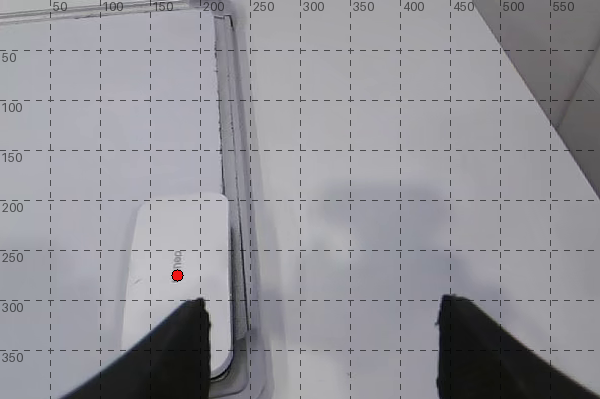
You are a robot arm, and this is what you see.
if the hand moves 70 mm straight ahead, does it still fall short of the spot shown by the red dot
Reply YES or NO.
YES
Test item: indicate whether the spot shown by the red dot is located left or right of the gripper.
left
